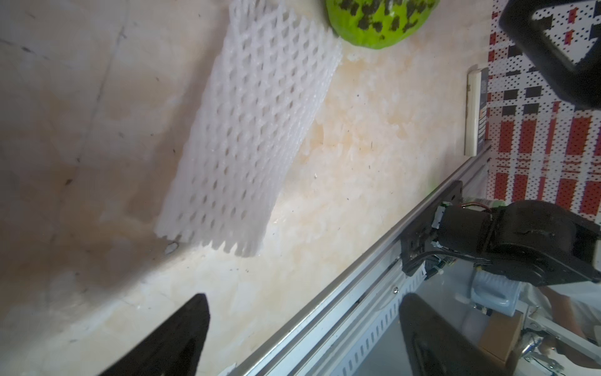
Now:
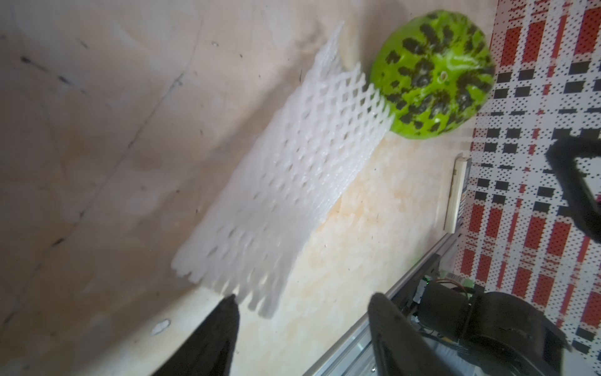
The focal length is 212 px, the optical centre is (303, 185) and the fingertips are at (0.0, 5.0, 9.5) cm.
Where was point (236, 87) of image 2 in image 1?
[179, 31]
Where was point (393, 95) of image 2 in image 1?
[345, 1]
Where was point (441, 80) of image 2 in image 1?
out of view
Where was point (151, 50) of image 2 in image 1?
[89, 9]
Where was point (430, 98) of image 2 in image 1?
out of view
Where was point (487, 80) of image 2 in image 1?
out of view
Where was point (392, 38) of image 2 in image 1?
out of view
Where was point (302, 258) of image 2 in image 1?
[290, 190]
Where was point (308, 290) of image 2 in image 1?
[306, 219]
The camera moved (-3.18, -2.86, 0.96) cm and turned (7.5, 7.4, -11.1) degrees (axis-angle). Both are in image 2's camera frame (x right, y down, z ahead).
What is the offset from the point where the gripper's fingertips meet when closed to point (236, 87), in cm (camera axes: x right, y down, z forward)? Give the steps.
Same point in image 1: (179, 31)
Lens distortion: small
Without the rotation = (179, 31) rotated by (-7.5, -7.4, 11.1) degrees = (183, 38)
Shift in x = 183 - 236 = -53 px
Pixels from centre = 183 - 303 = -120 px
Depth = (focal length × move right - pixels from centre × move ahead) / shift = (212 × (-3.18) - (-120) × 0.96) / (-53) = (-674.16 - (-115.2)) / (-53) = -558.96 / (-53) = 10.5 cm
Right of the camera ≈ -3.3 cm
Down from the camera ≈ -4.6 cm
From the fingertips = (right, down, depth) - fingertips = (-3.3, -4.6, 10.5) - (0.0, 5.0, 9.5) = (-3.3, -9.6, 1.0) cm
Between the fingers? no
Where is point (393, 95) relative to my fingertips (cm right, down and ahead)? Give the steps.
Same point in image 1: (345, 1)
Lens distortion: small
Without the rotation = (345, 1) rotated by (-7.5, -7.4, 11.1) degrees = (343, 56)
Shift in x = 343 - 393 = -50 px
Pixels from centre = 343 - 303 = 40 px
Depth = (focal length × move right - pixels from centre × move ahead) / shift = (212 × (-3.18) - 40 × 0.96) / (-50) = (-674.16 - 38.4) / (-50) = -712.56 / (-50) = 14.3 cm
Right of the camera ≈ 6.1 cm
Down from the camera ≈ -5.7 cm
From the fingertips = (right, down, depth) - fingertips = (6.1, -5.7, 14.3) - (0.0, 5.0, 9.5) = (6.1, -10.7, 4.8) cm
Between the fingers? no
